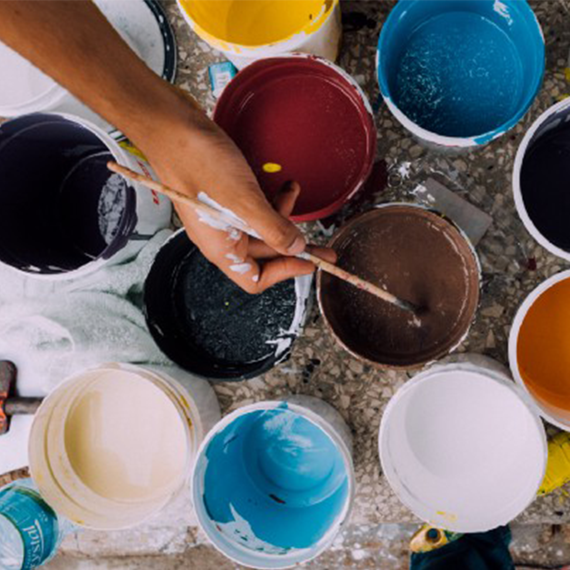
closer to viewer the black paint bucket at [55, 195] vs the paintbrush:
paintbrush
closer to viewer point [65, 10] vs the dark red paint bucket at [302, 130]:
point [65, 10]
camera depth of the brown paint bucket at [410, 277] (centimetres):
97.5
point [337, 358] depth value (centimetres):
105.5
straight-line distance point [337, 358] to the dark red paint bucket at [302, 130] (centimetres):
24.4
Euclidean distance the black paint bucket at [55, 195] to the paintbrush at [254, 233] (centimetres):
28.7
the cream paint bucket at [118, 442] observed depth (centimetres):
102.4
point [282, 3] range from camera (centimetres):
100.8
